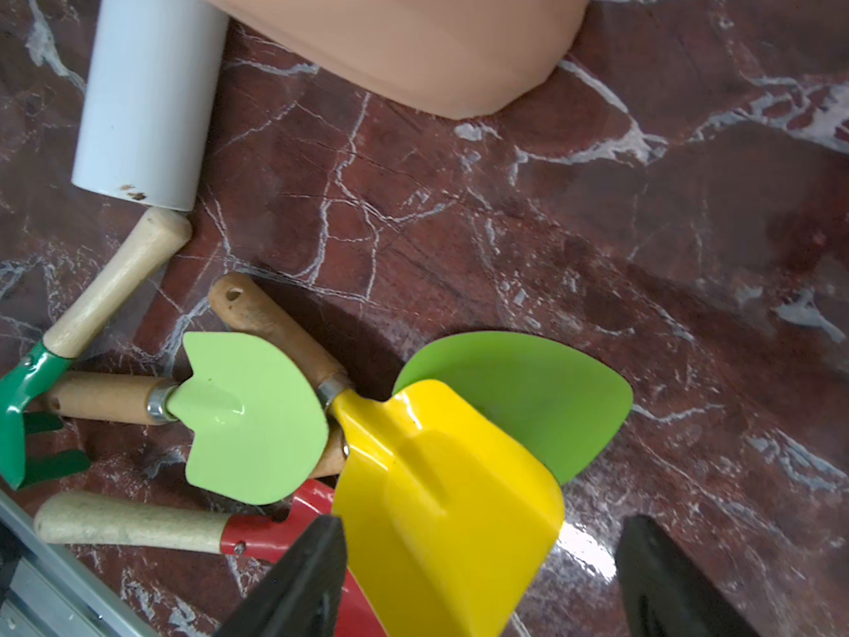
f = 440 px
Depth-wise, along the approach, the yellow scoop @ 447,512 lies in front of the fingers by 43 millimetres.
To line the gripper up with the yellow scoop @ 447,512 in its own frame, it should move 13 millimetres left and 48 millimetres down.
